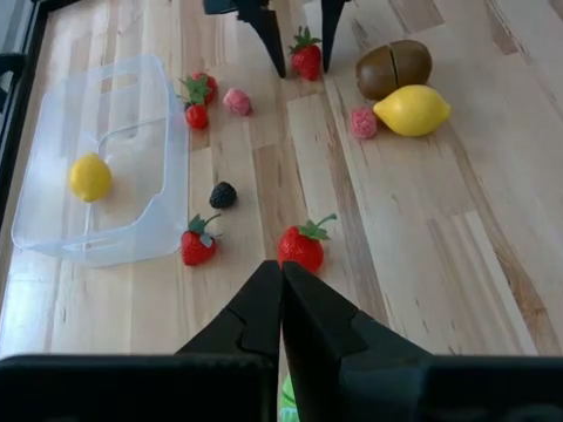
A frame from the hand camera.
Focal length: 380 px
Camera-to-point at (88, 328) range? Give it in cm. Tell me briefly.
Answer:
33.5 cm or so.
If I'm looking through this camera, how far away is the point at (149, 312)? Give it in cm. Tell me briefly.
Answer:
Roughly 32.9 cm from the viewpoint.
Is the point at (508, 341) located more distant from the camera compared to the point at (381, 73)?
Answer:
no
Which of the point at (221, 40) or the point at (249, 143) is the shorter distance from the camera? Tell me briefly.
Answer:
The point at (249, 143), by the look of it.
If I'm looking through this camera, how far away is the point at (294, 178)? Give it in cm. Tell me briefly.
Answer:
35.5 cm, roughly.
